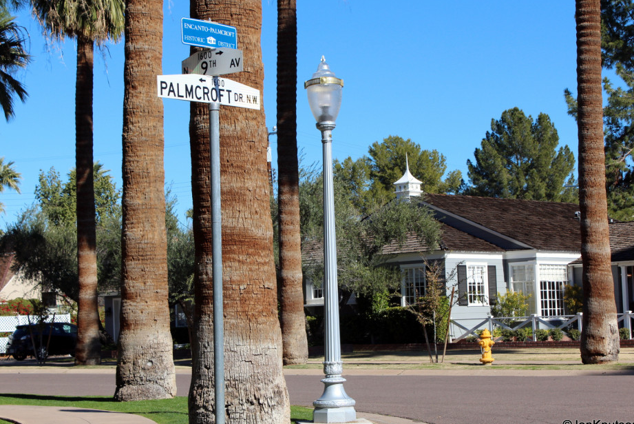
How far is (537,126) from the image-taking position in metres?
65.9

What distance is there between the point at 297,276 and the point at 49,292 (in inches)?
654

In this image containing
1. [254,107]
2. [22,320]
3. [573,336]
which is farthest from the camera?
[22,320]

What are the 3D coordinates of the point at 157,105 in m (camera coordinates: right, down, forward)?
(-3.09, -2.05, 14.26)

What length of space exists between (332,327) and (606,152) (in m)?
30.7

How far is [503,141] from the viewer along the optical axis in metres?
66.6

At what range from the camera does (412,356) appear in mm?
24463

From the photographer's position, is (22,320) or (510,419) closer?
(510,419)

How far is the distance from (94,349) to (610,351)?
15.6 meters

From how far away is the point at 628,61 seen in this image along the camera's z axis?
3532cm

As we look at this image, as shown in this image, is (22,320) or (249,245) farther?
(22,320)

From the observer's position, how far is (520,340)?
2601 cm

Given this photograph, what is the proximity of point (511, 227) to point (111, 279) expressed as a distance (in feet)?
57.8

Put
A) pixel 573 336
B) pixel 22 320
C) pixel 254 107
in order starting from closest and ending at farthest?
1. pixel 254 107
2. pixel 573 336
3. pixel 22 320

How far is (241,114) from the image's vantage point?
7373 millimetres

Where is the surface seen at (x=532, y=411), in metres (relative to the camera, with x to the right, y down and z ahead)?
(3.23, 2.98, 11.02)

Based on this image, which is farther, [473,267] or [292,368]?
[473,267]

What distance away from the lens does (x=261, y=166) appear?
24.5 ft

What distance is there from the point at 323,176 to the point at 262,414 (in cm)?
414

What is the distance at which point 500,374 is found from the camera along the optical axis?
17255mm

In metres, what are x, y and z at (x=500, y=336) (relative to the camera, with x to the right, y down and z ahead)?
(6.70, 4.54, 26.90)

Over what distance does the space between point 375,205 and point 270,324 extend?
23.3 metres

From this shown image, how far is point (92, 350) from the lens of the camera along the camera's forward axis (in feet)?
78.0
